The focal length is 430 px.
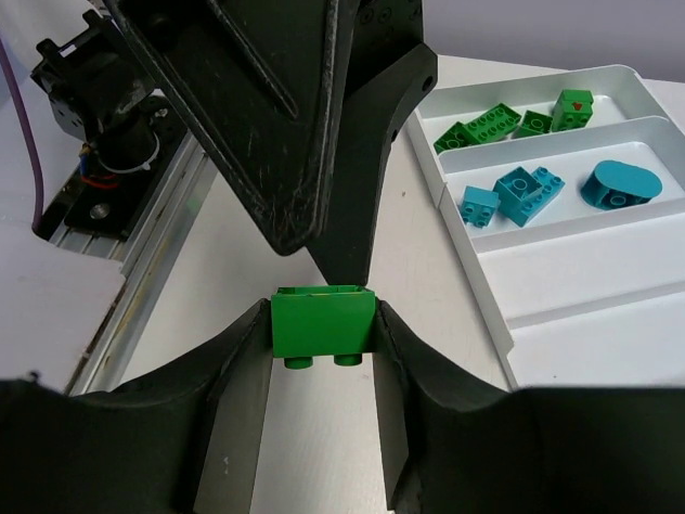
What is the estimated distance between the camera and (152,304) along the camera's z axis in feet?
1.292

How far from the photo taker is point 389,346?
0.103m

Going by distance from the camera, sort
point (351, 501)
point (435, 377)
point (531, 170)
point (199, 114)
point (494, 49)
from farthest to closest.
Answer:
point (494, 49)
point (531, 170)
point (351, 501)
point (199, 114)
point (435, 377)

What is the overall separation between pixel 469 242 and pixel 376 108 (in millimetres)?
220

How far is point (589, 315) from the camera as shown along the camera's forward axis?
37.7cm

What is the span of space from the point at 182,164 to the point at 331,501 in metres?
0.381

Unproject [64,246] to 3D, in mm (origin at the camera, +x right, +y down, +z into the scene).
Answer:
(-281, -10, 425)

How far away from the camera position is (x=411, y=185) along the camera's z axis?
0.461 meters

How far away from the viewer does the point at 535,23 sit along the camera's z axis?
55.5cm

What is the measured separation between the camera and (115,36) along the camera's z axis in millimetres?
358

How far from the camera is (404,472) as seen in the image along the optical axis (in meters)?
0.079

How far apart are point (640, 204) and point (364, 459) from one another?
0.362 m

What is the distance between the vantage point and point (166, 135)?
1.623 ft

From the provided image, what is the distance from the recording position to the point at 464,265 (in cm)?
40.0

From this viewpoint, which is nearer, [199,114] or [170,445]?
[170,445]

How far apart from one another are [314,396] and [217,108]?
0.280 m

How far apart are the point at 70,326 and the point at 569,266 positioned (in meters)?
0.465

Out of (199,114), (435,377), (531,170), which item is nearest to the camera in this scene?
(435,377)

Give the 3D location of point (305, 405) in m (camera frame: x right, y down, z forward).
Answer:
(-0.030, 0.121, 0.344)

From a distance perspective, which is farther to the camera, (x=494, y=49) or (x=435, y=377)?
(x=494, y=49)

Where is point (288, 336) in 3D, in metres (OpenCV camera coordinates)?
(-0.016, 0.024, 0.126)

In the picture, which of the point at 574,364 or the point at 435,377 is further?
the point at 574,364

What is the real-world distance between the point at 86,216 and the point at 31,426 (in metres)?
0.467
